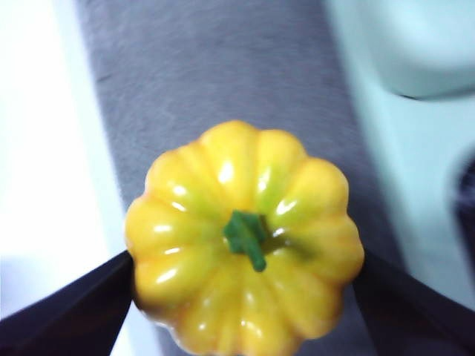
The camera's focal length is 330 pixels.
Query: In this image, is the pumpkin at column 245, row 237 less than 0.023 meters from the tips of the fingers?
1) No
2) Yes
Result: 1)
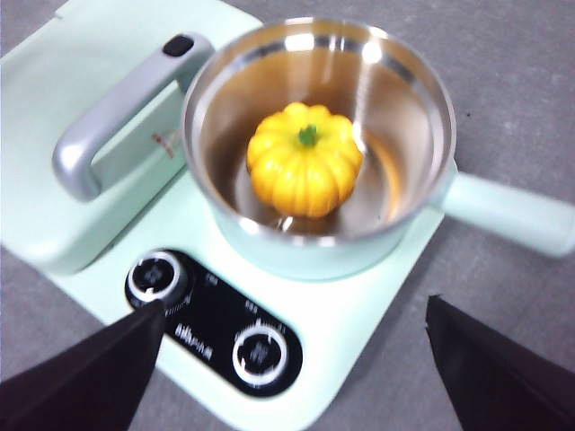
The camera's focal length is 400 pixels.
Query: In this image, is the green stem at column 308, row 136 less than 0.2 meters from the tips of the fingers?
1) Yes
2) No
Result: 1)
